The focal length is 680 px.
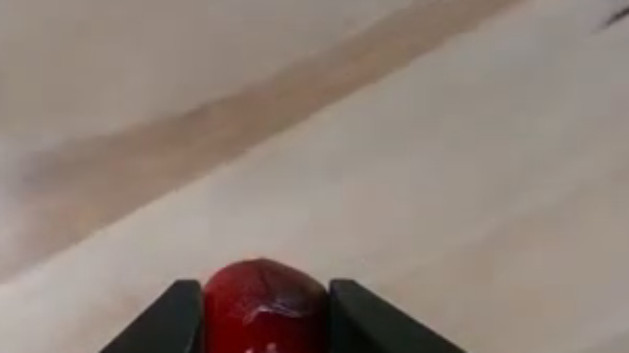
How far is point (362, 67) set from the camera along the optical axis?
0.456 ft

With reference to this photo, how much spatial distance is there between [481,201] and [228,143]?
0.194ft

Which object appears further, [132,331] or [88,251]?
[88,251]

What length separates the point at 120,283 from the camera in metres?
0.15

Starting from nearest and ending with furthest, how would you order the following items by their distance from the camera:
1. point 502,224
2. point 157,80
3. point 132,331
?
point 132,331
point 157,80
point 502,224

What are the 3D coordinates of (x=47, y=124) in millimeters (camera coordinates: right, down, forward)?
(-54, -11, 131)

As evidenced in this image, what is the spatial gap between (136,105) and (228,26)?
24 mm

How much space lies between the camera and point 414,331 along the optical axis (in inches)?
3.46

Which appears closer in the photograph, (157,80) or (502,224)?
(157,80)

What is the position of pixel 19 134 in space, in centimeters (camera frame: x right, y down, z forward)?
(-6.0, -0.9, 13.1)

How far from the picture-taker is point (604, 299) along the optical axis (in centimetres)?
17.9

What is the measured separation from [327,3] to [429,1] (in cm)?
1.9

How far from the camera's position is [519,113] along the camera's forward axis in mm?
148

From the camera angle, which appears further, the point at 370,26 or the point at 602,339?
the point at 602,339

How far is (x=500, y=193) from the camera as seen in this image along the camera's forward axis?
0.519 feet

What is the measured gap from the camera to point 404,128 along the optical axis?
0.481 ft

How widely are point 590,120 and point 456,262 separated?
42 millimetres

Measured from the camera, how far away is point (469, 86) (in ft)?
0.47

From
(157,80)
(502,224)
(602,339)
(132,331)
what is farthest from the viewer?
(602,339)

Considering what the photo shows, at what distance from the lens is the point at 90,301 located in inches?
5.90

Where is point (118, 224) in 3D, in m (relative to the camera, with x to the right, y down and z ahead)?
(-0.043, 0.010, 0.143)
